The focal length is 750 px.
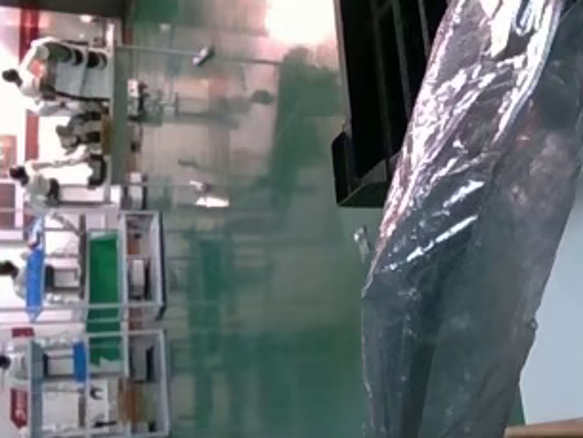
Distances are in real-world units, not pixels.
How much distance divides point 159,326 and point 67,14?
3.345 m

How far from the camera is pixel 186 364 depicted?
19.682 feet

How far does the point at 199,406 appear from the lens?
5557 mm

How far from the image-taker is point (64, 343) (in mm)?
6413

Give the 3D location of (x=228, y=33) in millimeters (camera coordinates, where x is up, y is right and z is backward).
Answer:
(1219, -406, -5027)

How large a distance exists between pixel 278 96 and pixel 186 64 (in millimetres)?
2225

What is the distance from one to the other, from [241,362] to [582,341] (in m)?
4.152

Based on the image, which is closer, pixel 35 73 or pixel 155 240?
pixel 35 73

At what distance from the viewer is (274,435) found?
398.6 centimetres

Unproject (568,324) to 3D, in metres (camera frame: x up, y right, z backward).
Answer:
(-0.083, 0.220, -0.577)

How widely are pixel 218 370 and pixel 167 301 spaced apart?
1.739 metres

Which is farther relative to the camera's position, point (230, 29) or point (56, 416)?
point (56, 416)

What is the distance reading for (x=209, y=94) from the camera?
5.419 metres

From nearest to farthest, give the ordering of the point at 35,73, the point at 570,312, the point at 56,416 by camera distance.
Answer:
the point at 570,312, the point at 35,73, the point at 56,416

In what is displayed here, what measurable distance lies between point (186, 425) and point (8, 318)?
6.837ft

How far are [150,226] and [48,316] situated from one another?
1.156m

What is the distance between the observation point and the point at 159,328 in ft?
21.784

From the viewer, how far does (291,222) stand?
3.849 m

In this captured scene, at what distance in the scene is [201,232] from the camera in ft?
18.559

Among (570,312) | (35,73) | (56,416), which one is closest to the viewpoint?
(570,312)

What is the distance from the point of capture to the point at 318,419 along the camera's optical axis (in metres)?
3.445

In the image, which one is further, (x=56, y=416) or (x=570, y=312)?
(x=56, y=416)

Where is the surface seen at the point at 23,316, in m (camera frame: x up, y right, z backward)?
(-0.878, -2.383, -6.913)
